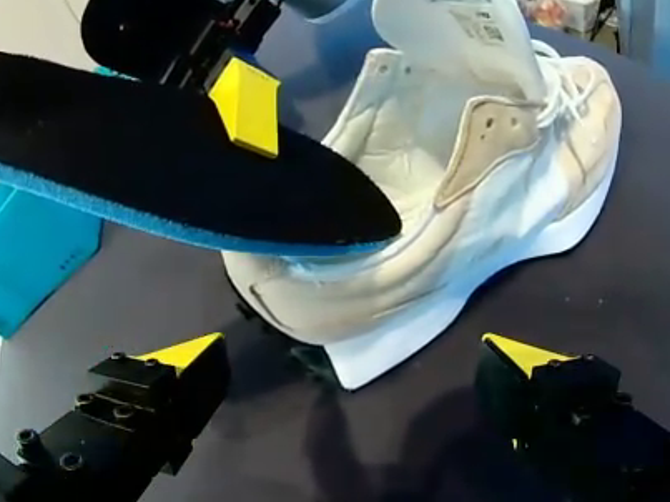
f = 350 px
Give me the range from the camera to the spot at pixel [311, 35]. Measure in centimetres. 53.7
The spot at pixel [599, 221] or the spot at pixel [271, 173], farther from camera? spot at pixel [599, 221]
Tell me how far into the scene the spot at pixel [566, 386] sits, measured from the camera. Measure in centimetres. 6.5
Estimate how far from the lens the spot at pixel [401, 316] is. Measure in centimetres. 16.3
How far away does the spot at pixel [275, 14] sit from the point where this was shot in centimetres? 16.8
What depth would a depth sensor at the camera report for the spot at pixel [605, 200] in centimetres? 18.6
